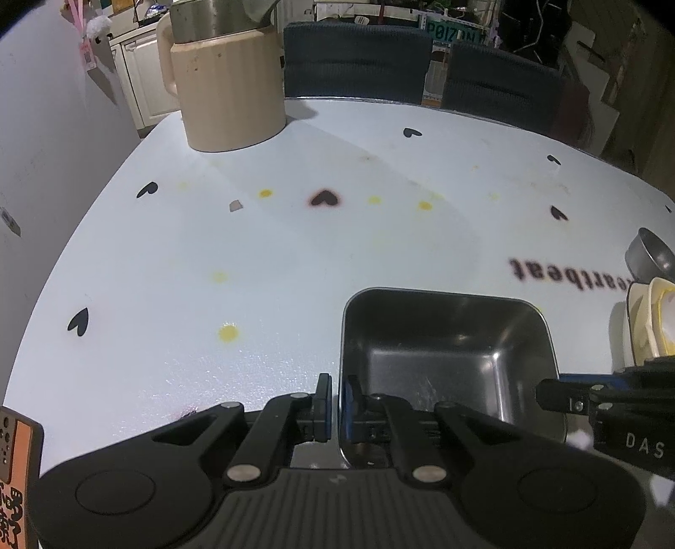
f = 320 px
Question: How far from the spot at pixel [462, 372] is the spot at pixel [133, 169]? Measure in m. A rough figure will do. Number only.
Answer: 0.48

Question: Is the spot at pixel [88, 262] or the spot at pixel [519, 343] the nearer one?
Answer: spot at pixel [519, 343]

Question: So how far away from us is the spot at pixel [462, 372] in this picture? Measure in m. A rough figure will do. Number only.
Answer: 0.21

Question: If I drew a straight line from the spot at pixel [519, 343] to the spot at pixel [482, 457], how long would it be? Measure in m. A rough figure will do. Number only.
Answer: 0.16

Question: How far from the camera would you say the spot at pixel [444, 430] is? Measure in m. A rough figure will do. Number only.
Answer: 0.08

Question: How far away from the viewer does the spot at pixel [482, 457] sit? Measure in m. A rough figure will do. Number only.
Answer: 0.06

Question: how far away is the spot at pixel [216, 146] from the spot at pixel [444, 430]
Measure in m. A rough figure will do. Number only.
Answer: 0.41

